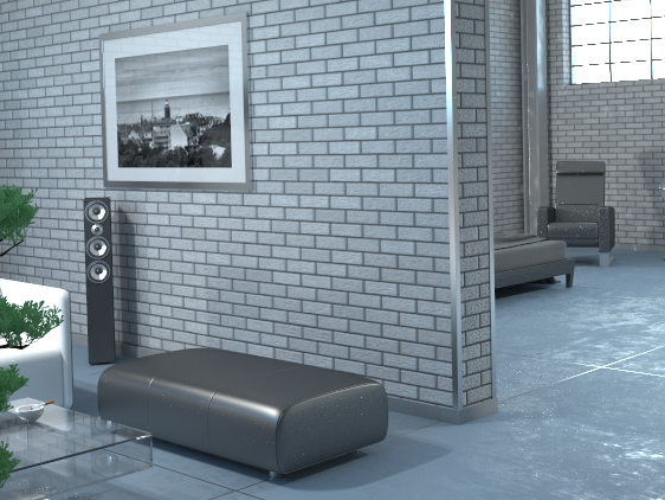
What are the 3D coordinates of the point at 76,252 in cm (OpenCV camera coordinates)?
(-177, 2, 737)

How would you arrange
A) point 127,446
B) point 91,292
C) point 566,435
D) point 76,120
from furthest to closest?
point 76,120 > point 91,292 > point 566,435 > point 127,446

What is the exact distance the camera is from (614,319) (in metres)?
7.79

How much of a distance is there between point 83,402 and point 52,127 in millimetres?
2455

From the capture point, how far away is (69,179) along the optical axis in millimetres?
7359

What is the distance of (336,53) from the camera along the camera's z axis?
5.44m

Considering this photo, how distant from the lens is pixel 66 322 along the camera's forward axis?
5.35 meters

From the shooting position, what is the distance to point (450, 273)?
5.03 metres

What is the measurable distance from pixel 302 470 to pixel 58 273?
3.66 m

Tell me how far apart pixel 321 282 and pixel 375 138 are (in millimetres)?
876

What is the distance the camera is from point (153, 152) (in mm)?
6615

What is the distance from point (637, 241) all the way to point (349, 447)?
8.64 meters

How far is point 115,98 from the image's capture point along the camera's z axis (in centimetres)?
686

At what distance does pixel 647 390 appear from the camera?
5621 millimetres

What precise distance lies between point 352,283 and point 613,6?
8.30 meters

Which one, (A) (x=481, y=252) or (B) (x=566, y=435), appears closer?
(B) (x=566, y=435)

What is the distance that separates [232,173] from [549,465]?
8.55ft

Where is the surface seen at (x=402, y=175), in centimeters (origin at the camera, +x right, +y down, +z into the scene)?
(35, -37, 519)

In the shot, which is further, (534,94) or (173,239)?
(534,94)

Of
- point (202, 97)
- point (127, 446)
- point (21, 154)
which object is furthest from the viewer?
point (21, 154)

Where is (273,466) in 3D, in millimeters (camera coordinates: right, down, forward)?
(-230, 852, 4241)

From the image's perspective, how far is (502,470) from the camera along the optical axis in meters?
4.36

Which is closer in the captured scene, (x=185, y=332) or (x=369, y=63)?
(x=369, y=63)
